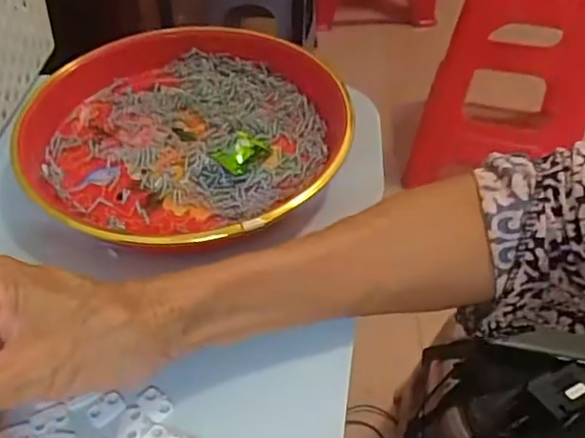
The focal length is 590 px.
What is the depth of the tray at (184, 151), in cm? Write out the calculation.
Edge pixels: (11, 136), (352, 136)
Actual size ≈ 23.0 cm
Size in the image = 352 - 11 = 341 px
Distance = focal length × actual size / size in the image = 590 × 23.0 / 341 = 39.8 cm
